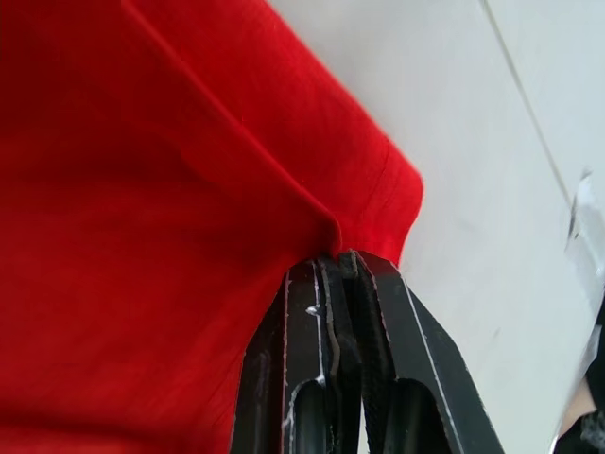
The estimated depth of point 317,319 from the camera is 6.5 cm.
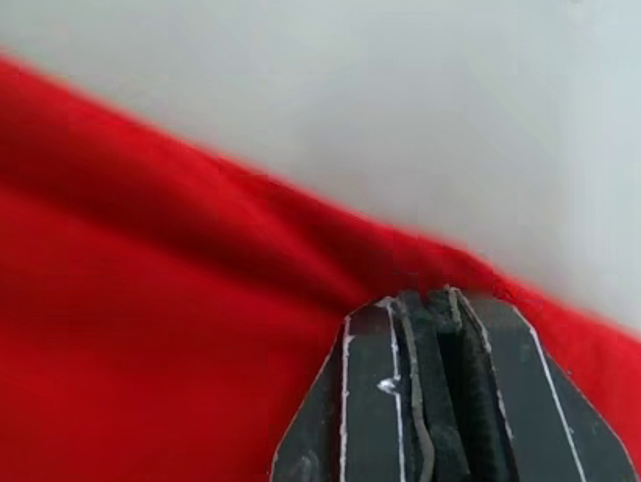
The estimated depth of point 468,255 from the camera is 10.1 cm.
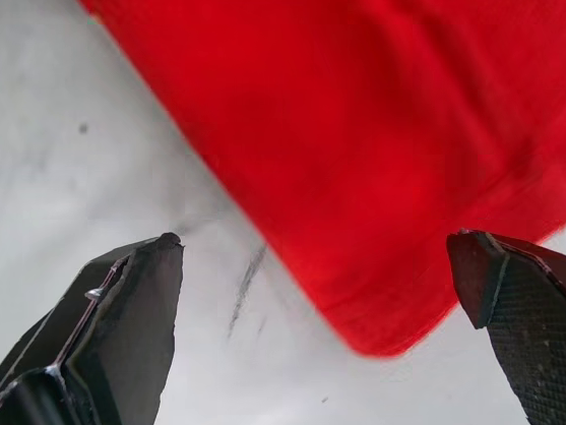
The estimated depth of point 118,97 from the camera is 10.4 cm.
